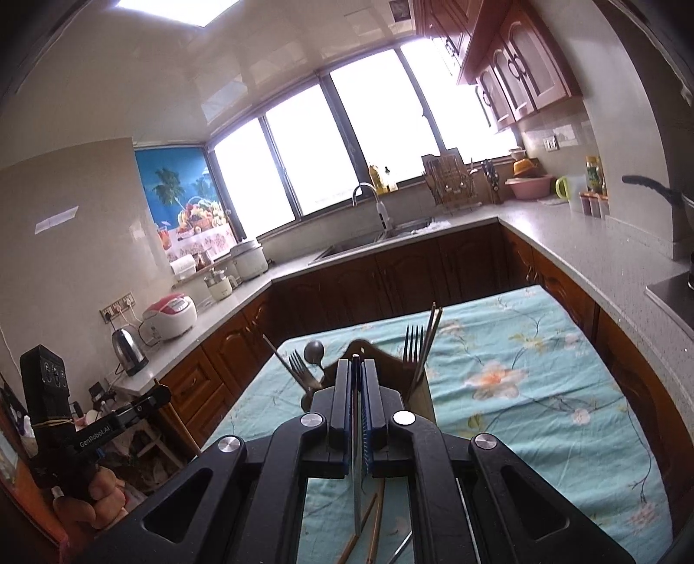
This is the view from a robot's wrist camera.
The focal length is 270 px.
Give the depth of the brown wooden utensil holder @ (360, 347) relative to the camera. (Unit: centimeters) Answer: I'd estimate 30.8 cm.
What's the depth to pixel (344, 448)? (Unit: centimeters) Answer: The depth is 7.1 cm.
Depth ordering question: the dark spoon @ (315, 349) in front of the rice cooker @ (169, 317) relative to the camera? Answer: yes
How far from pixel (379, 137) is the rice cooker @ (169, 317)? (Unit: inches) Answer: Close to 73.8 in.
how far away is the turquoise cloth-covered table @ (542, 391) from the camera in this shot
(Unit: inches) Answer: Close to 12.3 in.
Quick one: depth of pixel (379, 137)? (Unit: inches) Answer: Looks like 70.6 in.
